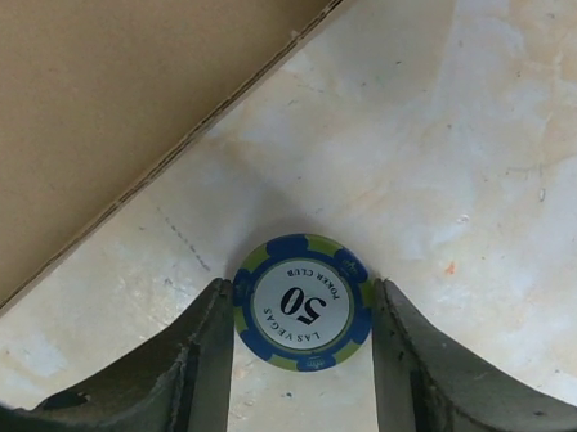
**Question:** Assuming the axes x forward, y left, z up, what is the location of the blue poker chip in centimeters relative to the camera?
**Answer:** (14.8, 0.0, -1.4)

